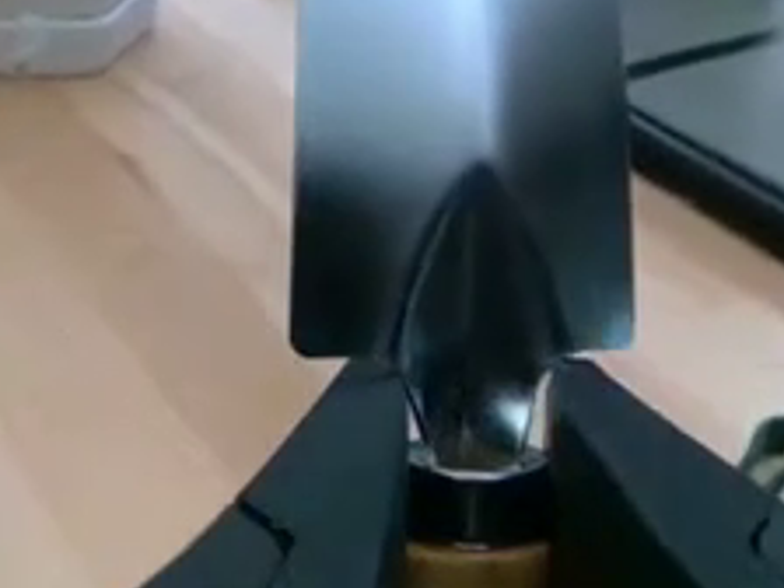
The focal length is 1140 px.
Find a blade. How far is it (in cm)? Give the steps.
Pixel: (460, 113)
Opposite edges: (299, 56), (621, 56)
Span in the image = 621 - 299 = 322 px
Real span: about 3.2 cm
Depth = focal length * real span / span in the image = 1140 * 3.2 / 322 = 11.3 cm
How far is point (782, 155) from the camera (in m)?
2.430
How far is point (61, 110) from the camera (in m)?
0.474
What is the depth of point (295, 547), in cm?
6.9
